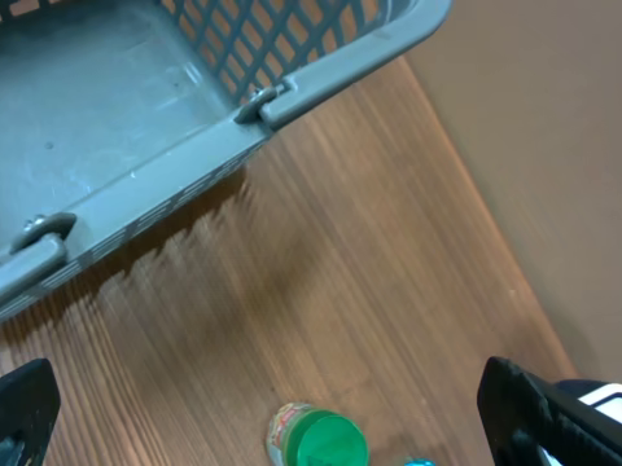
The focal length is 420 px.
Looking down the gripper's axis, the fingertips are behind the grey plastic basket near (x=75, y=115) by 13.2in.
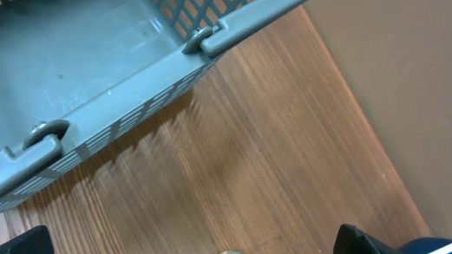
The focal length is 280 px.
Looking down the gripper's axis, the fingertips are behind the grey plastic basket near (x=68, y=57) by 12.9in.
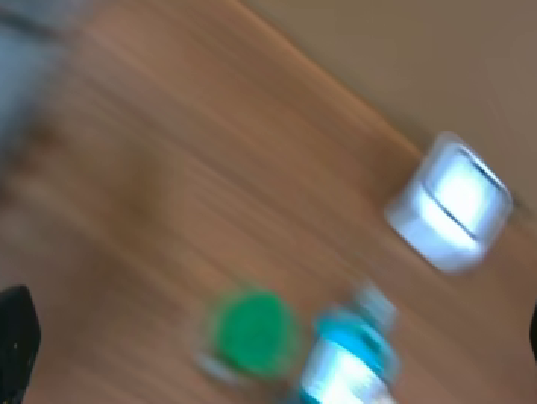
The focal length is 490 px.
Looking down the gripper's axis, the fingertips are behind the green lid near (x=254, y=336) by 10.8in.
